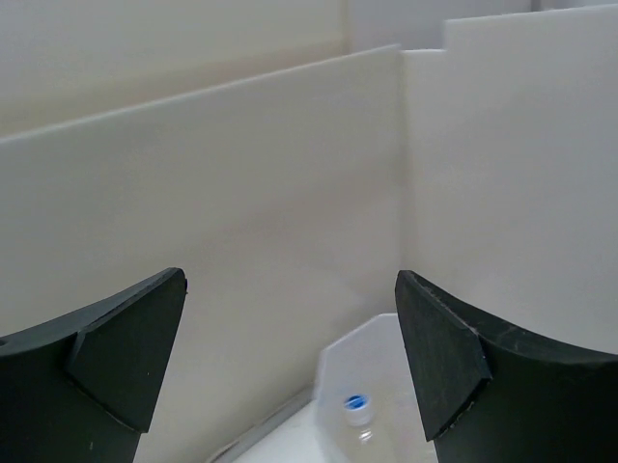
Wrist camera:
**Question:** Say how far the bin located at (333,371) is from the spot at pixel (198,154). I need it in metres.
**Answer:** 0.291

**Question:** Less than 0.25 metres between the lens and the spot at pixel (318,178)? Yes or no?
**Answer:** No

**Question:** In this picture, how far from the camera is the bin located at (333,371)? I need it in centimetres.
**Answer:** 40.9

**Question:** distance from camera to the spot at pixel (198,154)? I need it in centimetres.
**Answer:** 44.7

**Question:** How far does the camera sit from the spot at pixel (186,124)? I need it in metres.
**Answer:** 0.427

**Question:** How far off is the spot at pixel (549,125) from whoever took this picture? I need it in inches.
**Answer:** 19.0

